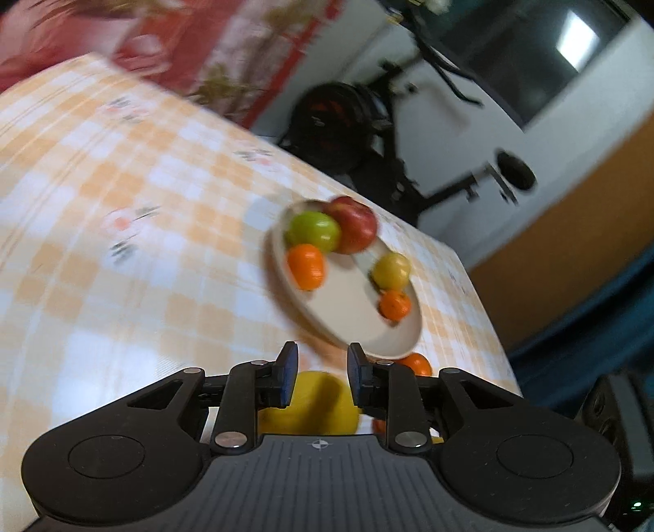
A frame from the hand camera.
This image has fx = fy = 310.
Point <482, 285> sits 884 mm from the camera.
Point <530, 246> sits 768 mm from the camera.
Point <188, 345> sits 181 mm from the camera.
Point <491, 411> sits 64 mm from the camera.
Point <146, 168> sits 241 mm from the camera.
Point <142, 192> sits 224 mm from the camera.
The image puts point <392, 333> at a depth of 320 mm.
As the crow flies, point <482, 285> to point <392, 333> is 718 mm.
